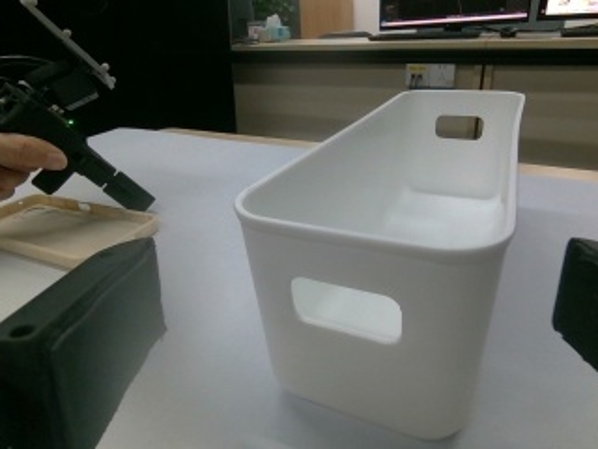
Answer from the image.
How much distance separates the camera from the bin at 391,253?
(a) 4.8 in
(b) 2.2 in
(a) 4.8 in
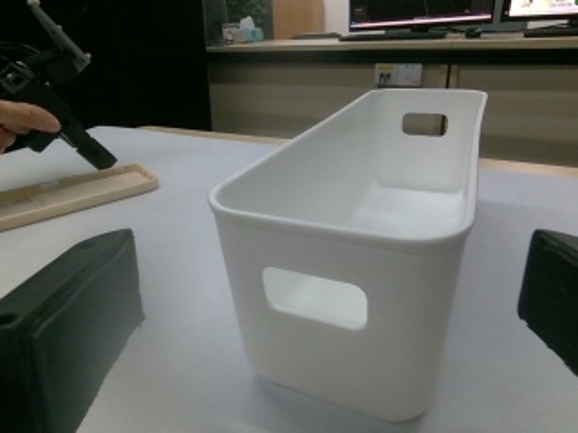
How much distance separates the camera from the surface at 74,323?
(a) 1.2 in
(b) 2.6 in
(b) 2.6 in
